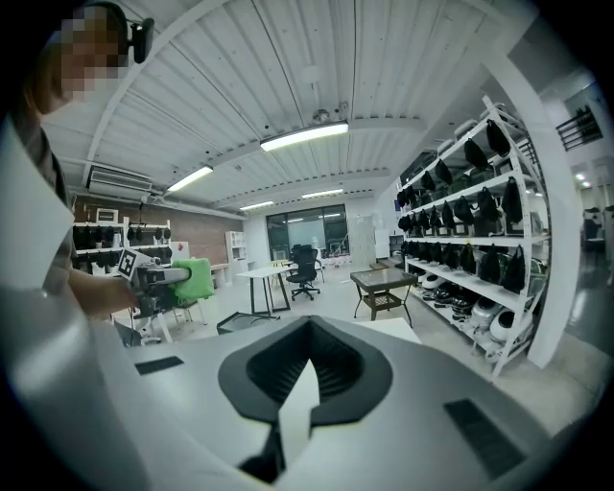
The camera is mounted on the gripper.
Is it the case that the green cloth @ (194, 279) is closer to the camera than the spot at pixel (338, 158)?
yes
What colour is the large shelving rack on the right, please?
The large shelving rack on the right is white.
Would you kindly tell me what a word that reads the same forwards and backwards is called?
A word that reads the same forwards and backwards is called a palindrome.
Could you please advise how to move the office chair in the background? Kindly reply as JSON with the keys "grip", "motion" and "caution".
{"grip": "Hold the backrest or an armrest firmly", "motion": "Push it slowly so that it rolls across the floor", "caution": "Keep it clear of the nearby tables, as it may swivel"}
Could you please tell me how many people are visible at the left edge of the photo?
Just one person.
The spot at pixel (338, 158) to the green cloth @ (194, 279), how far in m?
around 3.49 meters
